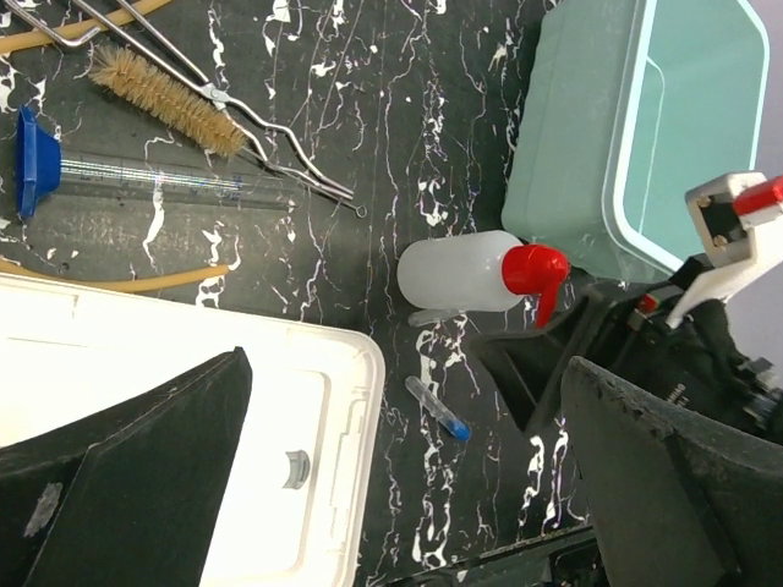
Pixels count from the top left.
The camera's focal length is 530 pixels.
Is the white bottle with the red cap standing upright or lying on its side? Lying on its side
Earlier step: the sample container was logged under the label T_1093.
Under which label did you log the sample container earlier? The sample container was logged under the label T_1093.
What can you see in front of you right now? A dark marbled surface holds a white bin, a pale green bin, a white bottle with a red top, a clear cylinder with a blue base, a bristle brush, metal tongs, tubing and a small blue-capped tube, with another robotic gripper at the right.
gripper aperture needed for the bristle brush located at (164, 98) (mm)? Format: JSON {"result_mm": 28}
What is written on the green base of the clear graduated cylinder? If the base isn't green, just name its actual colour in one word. Blue
